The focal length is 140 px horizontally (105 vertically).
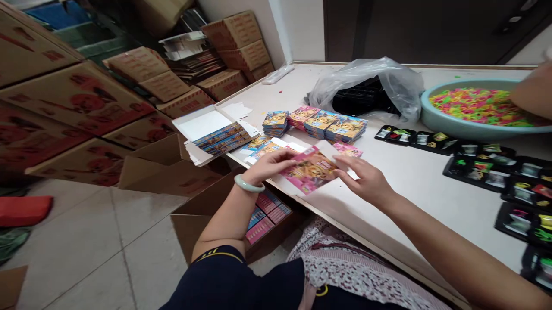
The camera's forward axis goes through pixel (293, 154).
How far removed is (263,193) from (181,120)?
840 millimetres

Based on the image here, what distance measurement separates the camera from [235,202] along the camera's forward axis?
285mm

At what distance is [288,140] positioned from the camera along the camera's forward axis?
1.990ft

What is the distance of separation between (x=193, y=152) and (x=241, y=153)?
0.266 metres

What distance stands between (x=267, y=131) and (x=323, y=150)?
0.428 metres

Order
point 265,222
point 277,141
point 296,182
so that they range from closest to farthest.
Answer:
point 296,182, point 277,141, point 265,222

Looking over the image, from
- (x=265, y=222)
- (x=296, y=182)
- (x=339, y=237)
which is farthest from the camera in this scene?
(x=265, y=222)

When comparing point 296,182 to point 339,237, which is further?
point 339,237

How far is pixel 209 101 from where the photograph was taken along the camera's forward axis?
1263mm

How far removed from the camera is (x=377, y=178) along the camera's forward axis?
0.228 metres

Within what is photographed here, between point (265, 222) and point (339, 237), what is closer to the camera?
point (339, 237)

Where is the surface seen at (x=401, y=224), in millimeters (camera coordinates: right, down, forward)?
(176, 153, 225)

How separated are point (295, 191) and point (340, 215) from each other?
16.4 centimetres

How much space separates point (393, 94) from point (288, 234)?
124.8 cm

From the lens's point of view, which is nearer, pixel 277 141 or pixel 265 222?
pixel 277 141

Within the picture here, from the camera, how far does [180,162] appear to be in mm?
1125

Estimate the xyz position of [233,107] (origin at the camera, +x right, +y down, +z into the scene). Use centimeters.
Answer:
(-41.3, -40.9, 92.2)

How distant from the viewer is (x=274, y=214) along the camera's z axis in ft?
3.225

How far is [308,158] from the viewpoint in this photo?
312 mm

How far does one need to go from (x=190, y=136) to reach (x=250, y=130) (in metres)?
0.261

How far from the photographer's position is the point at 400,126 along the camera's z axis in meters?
0.541

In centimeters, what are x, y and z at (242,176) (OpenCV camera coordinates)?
(-10.9, 6.3, 28.5)

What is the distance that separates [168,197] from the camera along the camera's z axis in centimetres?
159.7
